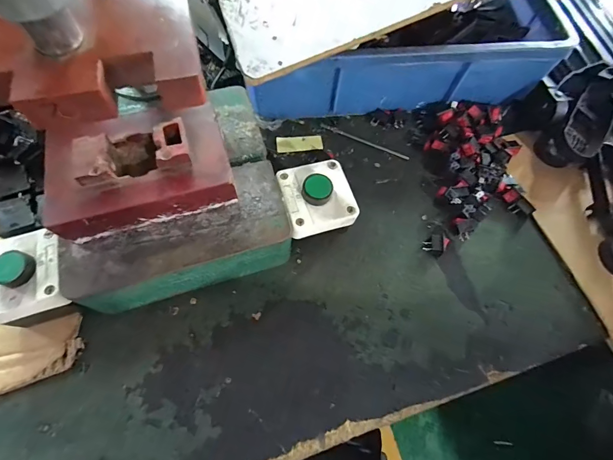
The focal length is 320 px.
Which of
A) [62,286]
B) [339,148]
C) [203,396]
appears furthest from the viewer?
[339,148]

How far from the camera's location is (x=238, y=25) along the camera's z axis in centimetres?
26.9

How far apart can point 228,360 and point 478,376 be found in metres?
0.234

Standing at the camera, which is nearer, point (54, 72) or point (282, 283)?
point (54, 72)

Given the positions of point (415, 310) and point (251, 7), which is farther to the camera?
point (415, 310)

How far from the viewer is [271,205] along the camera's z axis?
293 mm

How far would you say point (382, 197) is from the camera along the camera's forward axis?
380mm

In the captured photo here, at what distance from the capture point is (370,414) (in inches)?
11.45

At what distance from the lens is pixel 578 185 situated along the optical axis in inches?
15.48

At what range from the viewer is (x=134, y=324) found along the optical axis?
12.06 inches

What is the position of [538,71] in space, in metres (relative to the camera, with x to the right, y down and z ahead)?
(0.268, -0.185, 0.383)

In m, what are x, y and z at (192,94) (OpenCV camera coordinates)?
(-0.063, -0.075, 0.173)

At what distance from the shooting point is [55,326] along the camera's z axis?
28.9 centimetres

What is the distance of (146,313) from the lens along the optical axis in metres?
0.312

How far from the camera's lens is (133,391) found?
0.282m

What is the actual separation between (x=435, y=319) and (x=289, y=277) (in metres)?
0.152

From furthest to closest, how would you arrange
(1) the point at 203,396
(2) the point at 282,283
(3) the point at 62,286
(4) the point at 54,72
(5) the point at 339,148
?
1. (5) the point at 339,148
2. (2) the point at 282,283
3. (1) the point at 203,396
4. (3) the point at 62,286
5. (4) the point at 54,72

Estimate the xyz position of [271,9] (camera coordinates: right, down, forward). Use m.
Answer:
(-0.030, -0.187, 0.269)

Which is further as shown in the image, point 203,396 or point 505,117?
point 505,117

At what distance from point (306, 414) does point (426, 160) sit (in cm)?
30.9

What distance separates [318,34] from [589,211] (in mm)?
359

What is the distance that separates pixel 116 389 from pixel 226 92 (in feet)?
1.007

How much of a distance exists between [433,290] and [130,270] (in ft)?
0.948
